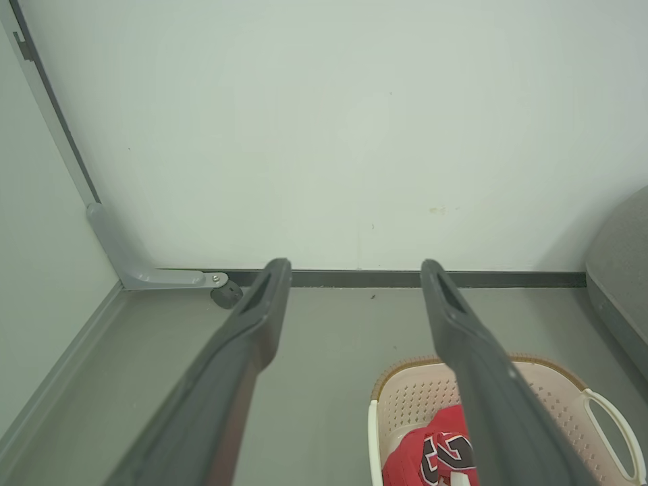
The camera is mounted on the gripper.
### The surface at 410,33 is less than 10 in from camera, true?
no

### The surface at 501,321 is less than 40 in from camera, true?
yes

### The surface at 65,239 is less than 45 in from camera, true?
yes

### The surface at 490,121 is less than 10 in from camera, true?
no

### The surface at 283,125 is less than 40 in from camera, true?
yes

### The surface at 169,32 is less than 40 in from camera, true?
yes

